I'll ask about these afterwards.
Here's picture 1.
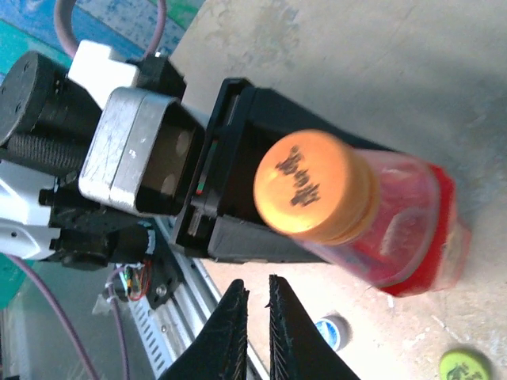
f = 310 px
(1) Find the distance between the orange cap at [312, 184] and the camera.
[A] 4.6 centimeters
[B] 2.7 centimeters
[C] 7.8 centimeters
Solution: [C] 7.8 centimeters
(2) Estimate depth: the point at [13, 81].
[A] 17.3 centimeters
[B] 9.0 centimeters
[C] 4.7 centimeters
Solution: [A] 17.3 centimeters
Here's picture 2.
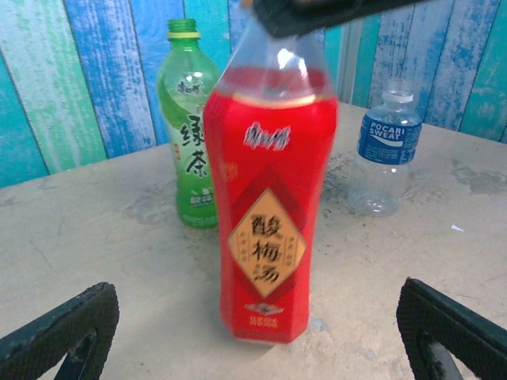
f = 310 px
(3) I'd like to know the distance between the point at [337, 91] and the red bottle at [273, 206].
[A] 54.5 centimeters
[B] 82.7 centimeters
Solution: [B] 82.7 centimeters
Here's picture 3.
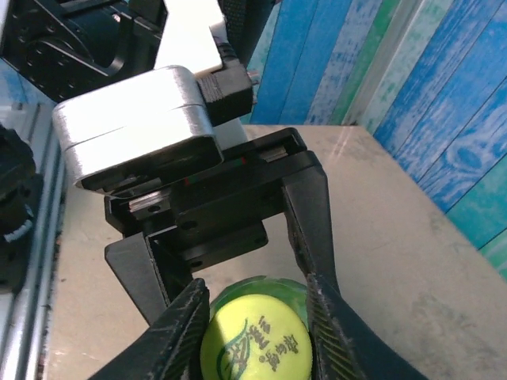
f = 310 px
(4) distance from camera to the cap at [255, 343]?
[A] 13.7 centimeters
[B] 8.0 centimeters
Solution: [B] 8.0 centimeters
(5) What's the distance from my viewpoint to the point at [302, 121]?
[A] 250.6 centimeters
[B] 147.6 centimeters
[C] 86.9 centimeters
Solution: [C] 86.9 centimeters
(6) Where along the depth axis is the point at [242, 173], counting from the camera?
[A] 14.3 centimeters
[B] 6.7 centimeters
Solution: [A] 14.3 centimeters
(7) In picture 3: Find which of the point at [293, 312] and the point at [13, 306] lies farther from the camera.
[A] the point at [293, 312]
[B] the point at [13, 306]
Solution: [B] the point at [13, 306]
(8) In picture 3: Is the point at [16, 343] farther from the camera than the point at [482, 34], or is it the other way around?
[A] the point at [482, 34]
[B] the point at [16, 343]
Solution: [A] the point at [482, 34]
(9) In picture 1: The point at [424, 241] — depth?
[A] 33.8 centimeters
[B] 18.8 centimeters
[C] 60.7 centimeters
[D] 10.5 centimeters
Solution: [D] 10.5 centimeters
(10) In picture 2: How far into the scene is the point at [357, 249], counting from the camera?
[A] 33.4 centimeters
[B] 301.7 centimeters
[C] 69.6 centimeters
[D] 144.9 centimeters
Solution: [A] 33.4 centimeters
